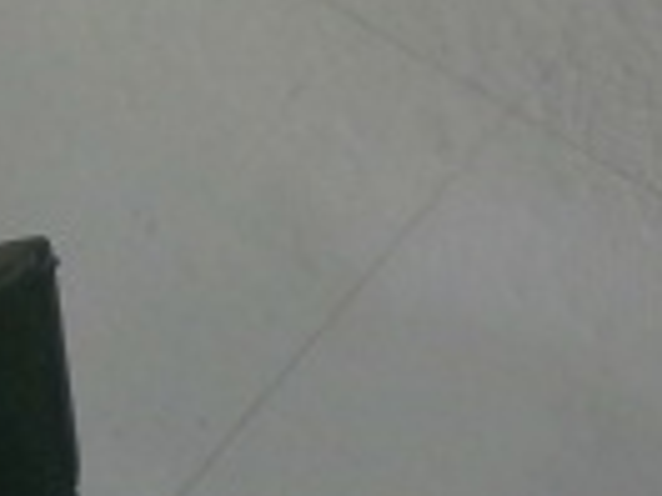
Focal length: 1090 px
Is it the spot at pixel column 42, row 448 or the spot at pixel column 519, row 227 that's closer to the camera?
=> spot at pixel column 42, row 448
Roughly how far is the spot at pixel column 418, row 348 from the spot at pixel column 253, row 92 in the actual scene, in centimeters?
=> 5.3
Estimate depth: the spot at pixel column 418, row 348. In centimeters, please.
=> 15.0
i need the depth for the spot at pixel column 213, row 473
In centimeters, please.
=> 15.1
